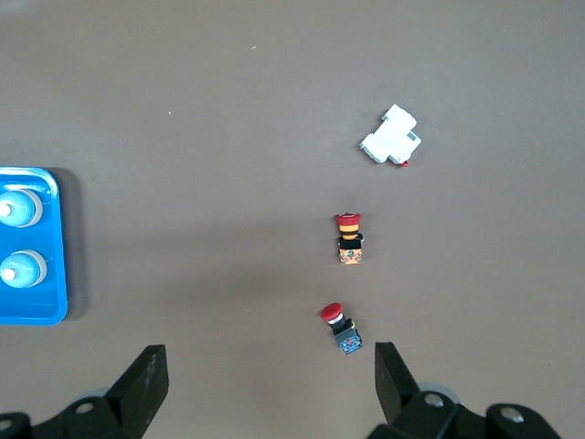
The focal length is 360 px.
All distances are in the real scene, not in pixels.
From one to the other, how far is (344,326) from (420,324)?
131 mm

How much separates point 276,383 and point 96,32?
65.0cm

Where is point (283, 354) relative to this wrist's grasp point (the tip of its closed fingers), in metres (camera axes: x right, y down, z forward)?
(-0.008, 0.171, 0.448)

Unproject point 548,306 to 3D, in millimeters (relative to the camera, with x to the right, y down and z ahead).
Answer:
(420, 142, 578)

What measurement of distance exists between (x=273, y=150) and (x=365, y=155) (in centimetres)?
14.5

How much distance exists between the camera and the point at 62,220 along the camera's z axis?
595 millimetres

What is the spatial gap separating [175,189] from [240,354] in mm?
303

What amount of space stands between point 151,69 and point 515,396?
81.3 cm

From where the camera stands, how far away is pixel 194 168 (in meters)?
0.573

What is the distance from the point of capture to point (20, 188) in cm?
57.9

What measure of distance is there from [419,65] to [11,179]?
68.1 cm

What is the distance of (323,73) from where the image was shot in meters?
0.543

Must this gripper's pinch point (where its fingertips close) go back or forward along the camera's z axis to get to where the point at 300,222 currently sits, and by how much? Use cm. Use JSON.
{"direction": "forward", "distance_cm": 41.4}

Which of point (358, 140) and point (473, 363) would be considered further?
point (473, 363)

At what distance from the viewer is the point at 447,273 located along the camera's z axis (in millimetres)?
578

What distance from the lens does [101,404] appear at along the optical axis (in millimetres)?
105

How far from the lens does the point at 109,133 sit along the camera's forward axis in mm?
571

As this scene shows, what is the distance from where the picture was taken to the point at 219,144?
566mm

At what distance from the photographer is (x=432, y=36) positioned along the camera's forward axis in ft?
1.733

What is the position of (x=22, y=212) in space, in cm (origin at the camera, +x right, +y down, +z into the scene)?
(-43.3, -1.3, 55.8)

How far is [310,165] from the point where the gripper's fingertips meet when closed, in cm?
42.8

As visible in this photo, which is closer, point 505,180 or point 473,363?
point 505,180

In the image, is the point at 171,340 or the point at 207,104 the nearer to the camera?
the point at 207,104

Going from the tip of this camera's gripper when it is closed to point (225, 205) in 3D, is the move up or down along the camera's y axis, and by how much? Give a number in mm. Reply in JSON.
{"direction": "up", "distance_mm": 85}

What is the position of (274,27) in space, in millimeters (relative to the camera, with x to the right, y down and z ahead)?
(-30, -295, 538)
